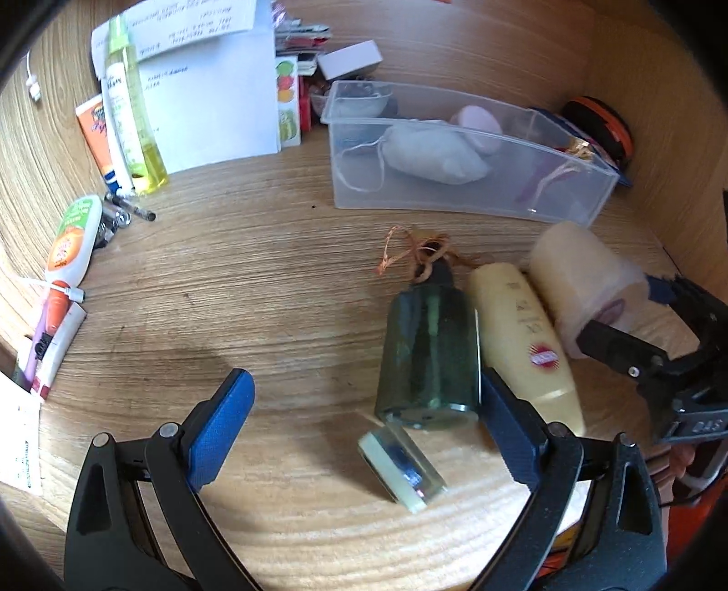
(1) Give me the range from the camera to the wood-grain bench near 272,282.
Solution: 0.16 m
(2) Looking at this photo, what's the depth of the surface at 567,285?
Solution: 0.12 m
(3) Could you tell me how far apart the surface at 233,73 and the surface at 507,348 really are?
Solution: 0.30 m
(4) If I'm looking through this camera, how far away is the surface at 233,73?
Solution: 0.18 m
